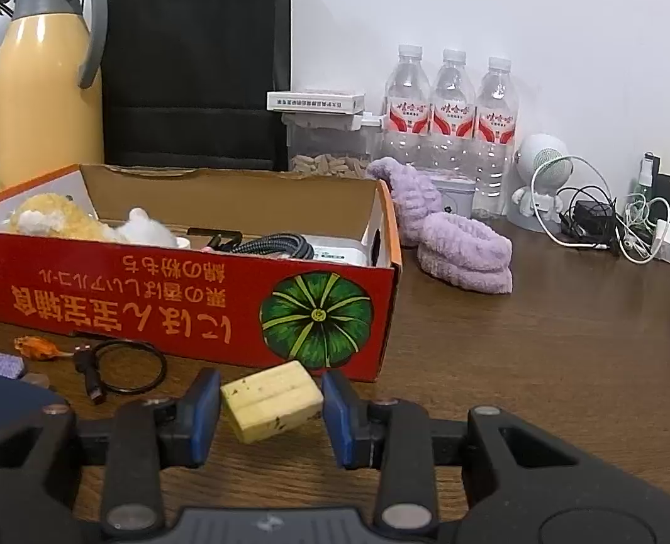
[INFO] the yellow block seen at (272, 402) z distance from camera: 5.5 in
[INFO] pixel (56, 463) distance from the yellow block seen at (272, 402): 3.2 in
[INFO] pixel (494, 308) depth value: 14.3 in
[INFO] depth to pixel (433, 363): 11.2 in
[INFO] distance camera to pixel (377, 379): 10.3 in
